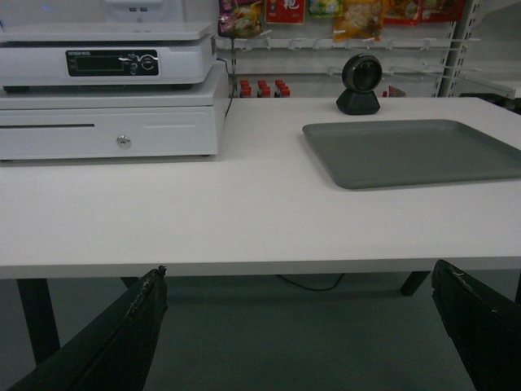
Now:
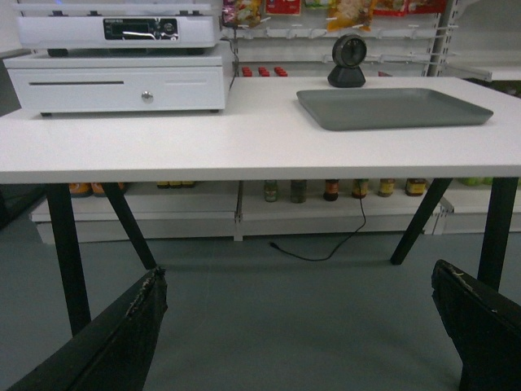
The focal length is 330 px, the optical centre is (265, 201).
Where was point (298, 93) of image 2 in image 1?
[304, 127]
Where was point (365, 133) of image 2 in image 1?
[387, 191]
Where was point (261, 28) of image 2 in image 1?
[261, 37]
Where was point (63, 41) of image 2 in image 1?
[21, 77]
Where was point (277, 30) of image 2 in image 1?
[278, 40]
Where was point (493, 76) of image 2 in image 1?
[517, 94]
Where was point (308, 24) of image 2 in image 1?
[312, 34]
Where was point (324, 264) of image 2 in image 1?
[329, 294]
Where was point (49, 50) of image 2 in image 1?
[6, 88]
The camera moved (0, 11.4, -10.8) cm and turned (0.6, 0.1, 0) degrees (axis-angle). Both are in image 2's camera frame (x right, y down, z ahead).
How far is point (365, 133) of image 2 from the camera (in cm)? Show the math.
Same point in image 1: (387, 191)
Lens distortion: small
With the camera's turn undone = (387, 191) rotated by (-0.6, -0.1, 0) degrees = (386, 194)
Parallax in y = 194 - 133 = 61 px
Pixels from centre = 194 - 201 = -7 px
Depth = (focal length · move down - pixels from centre · move ahead) / parallax = (330 · 11.4 - (-7) · (-10.8)) / 61 = (3762 - 75.6) / 61 = 3686.4 / 61 = 60.4 cm
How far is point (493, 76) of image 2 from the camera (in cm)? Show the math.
Same point in image 1: (517, 94)
Lens distortion: small
With the camera's turn undone = (517, 94) rotated by (-0.6, -0.1, 0) degrees = (515, 98)
Parallax in x = 515 - 493 = 22 px
Pixels from centre = 515 - 265 = 250 px
Depth = (focal length · move right - pixels from centre · move ahead) / parallax = (330 · 0 - 250 · (-10.8)) / 22 = (0 - (-2700)) / 22 = 2700 / 22 = 122.7 cm
